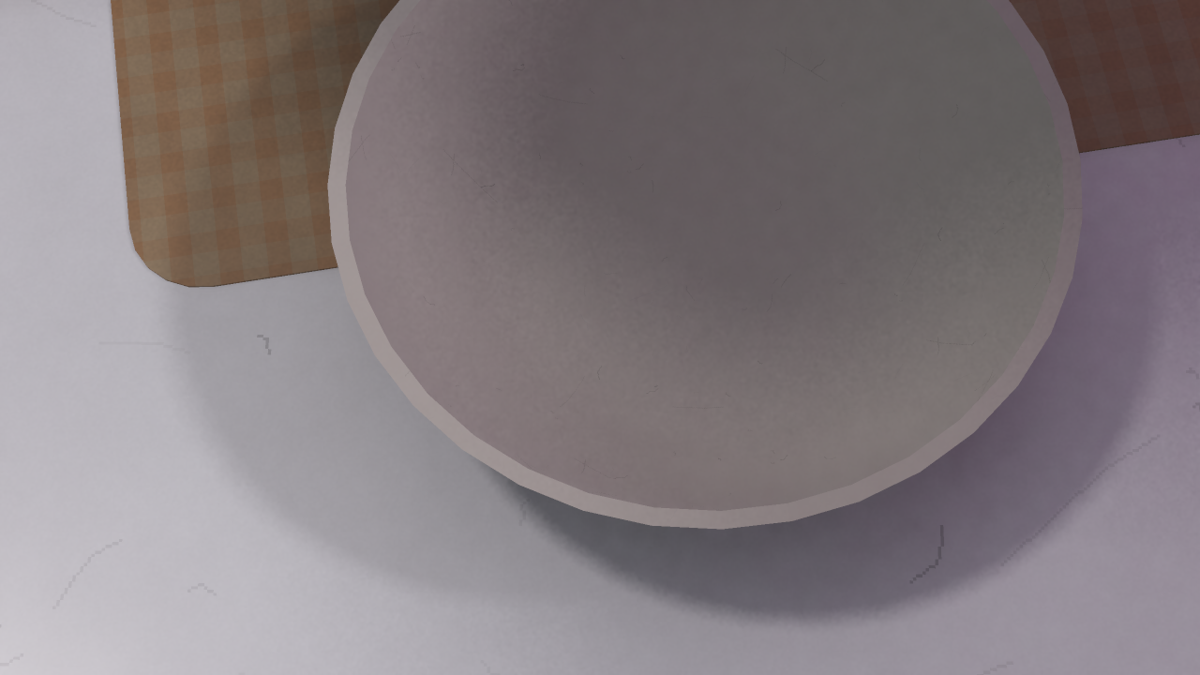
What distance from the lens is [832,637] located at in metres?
0.363

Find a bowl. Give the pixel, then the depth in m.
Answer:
(705, 239), 0.389 m

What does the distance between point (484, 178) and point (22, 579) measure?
0.106m

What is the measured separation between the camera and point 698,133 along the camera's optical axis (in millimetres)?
398

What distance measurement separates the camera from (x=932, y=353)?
37.0cm

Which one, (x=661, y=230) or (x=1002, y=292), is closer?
(x=1002, y=292)

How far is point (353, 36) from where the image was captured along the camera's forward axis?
41.3cm

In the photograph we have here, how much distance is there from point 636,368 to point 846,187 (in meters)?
0.052

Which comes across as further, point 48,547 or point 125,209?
point 125,209

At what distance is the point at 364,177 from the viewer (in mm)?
369

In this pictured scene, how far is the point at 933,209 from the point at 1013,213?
1.8 cm

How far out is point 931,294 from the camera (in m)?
0.378

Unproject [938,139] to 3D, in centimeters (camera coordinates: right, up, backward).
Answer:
(6.0, 3.5, -38.7)

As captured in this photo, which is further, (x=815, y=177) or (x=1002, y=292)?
(x=815, y=177)

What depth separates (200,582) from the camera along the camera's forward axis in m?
0.369

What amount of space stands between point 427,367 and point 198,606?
2.25 inches

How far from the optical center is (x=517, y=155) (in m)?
0.395

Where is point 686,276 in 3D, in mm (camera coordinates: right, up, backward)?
(15, 11, -386)
